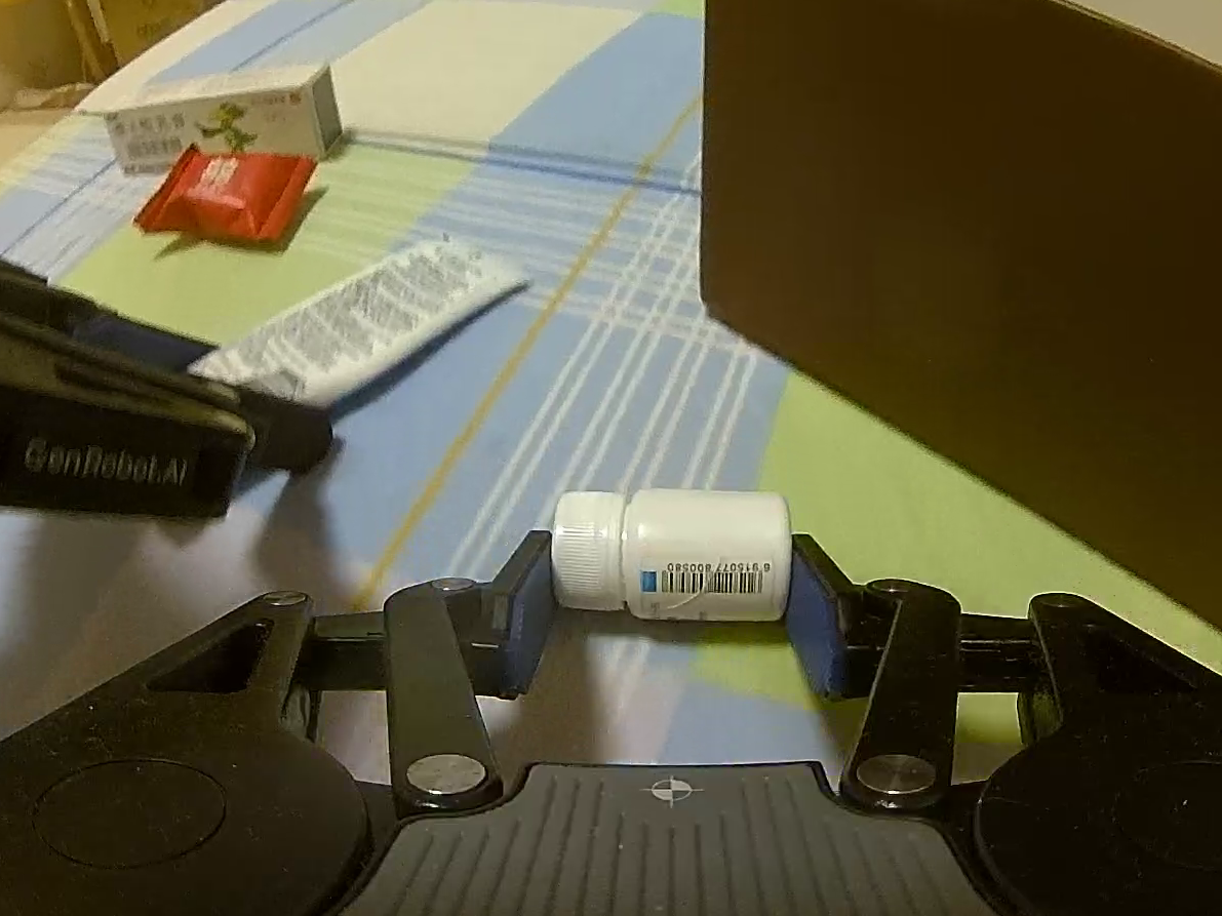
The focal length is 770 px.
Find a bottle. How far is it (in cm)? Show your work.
Position in the image: (698, 555)
Edges: (552, 555), (790, 555)
Size in the image = 790 - 552 = 238 px
Actual size: about 4.2 cm
Depth = focal length * actual size / size in the image = 770 * 4.2 / 238 = 13.6 cm
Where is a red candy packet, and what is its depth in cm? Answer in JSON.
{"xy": [247, 198], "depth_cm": 25.8}
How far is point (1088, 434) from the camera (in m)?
0.154
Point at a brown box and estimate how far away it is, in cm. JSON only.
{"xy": [1085, 189], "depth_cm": 12.5}
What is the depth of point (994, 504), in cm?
18.2
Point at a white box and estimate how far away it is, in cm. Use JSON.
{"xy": [275, 111], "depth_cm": 29.3}
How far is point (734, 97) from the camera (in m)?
0.175
